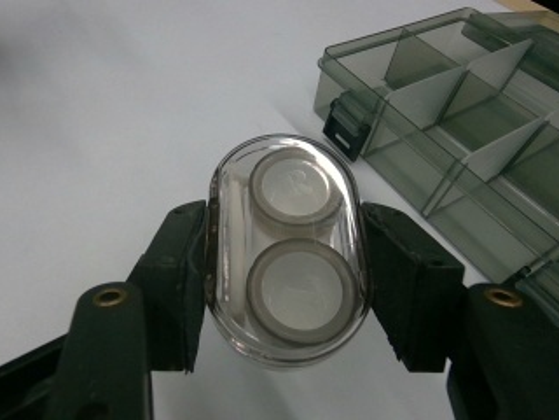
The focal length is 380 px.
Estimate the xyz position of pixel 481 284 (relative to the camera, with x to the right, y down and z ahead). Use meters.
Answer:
(0.037, 0.014, 0.072)

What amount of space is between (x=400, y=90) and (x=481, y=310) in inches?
5.99

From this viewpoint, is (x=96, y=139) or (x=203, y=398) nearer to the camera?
(x=203, y=398)

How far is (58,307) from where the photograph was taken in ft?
0.485

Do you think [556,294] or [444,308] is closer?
[444,308]

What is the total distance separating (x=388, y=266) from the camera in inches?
3.17

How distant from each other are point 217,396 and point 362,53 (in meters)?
0.196

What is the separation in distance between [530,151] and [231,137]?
6.25 inches

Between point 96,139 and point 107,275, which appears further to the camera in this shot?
point 96,139

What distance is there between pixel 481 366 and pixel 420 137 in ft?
0.441

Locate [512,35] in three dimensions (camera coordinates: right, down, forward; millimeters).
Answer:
(147, -110, 249)

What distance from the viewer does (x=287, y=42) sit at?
291 millimetres

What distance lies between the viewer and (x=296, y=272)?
7.7cm

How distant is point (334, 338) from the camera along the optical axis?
2.84 inches

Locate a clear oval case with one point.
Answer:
(285, 251)

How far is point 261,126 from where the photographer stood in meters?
0.228

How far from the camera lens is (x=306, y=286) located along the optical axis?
7.6 cm

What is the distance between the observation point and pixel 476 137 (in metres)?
0.227
